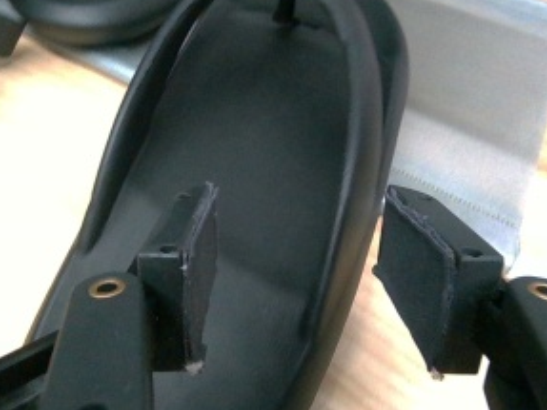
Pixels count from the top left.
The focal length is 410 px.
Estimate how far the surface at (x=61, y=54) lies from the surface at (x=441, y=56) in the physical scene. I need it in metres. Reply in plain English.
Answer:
~0.241 meters
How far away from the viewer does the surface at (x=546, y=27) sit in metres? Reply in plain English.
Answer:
Maybe 0.321 meters.
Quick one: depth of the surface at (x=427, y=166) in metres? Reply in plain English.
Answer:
It's roughly 0.214 meters from the lens.
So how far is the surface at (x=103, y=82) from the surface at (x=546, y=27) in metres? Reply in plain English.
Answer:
The distance is about 0.324 meters.
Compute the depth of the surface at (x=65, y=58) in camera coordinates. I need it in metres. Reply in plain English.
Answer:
Maybe 0.237 meters.
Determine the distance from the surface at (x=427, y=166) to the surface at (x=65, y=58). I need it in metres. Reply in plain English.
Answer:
Roughly 0.213 meters.
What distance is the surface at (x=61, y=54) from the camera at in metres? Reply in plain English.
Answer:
0.238 meters or so.
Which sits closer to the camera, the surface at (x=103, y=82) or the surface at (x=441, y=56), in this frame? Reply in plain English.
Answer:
The surface at (x=103, y=82) is nearer the lens.
